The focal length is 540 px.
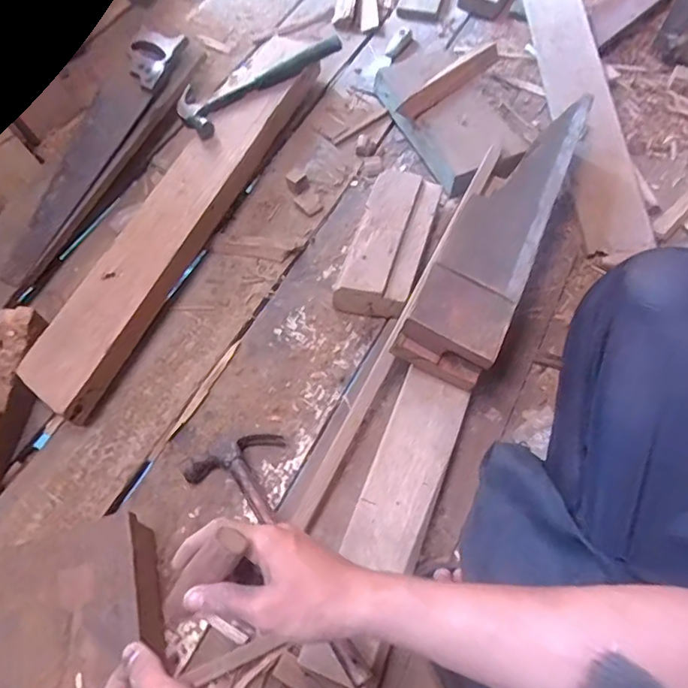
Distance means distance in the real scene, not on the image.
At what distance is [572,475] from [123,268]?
63.1cm

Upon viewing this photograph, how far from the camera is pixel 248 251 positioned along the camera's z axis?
0.85m

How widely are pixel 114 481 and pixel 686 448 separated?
2.032 ft

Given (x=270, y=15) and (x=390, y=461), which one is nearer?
(x=390, y=461)

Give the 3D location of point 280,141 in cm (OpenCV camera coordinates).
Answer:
(-11.0, -35.2, 94.2)

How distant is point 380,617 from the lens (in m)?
0.36

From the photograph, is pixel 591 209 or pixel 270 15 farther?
pixel 270 15

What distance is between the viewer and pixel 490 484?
50.1cm

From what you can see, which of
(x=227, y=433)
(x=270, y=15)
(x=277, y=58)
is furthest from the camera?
(x=270, y=15)

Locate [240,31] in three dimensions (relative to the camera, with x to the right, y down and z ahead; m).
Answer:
(-0.214, -0.648, 1.121)

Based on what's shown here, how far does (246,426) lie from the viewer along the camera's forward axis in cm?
71.8

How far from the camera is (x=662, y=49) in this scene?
1.05 m

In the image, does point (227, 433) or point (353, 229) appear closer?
point (227, 433)

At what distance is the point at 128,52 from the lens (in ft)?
3.24

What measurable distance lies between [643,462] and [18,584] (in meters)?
0.59

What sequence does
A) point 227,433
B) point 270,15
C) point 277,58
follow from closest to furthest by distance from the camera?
point 227,433 < point 277,58 < point 270,15

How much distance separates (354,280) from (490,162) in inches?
12.32

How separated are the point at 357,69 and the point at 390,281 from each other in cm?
51.2

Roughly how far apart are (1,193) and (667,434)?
933mm

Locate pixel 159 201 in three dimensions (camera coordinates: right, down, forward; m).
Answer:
(-0.281, -0.217, 0.826)

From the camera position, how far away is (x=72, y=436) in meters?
0.71

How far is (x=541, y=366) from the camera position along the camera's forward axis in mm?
761

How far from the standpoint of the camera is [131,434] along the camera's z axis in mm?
713
